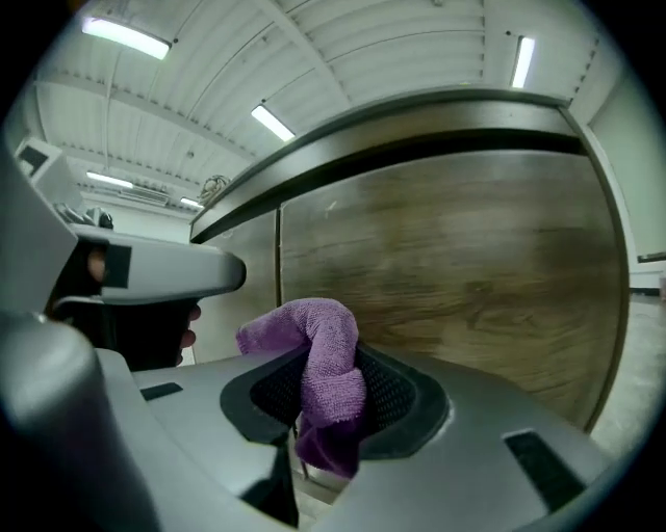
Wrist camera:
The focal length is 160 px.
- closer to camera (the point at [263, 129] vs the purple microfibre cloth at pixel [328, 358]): The purple microfibre cloth at pixel [328, 358]
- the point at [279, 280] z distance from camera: 175 millimeters
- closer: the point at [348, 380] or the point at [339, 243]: The point at [348, 380]
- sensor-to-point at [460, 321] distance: 93 millimeters
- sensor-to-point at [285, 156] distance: 184 millimeters
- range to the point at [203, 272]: 70 millimeters
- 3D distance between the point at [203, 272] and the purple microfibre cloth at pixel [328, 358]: 83 millimeters
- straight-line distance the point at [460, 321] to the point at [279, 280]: 175 millimeters
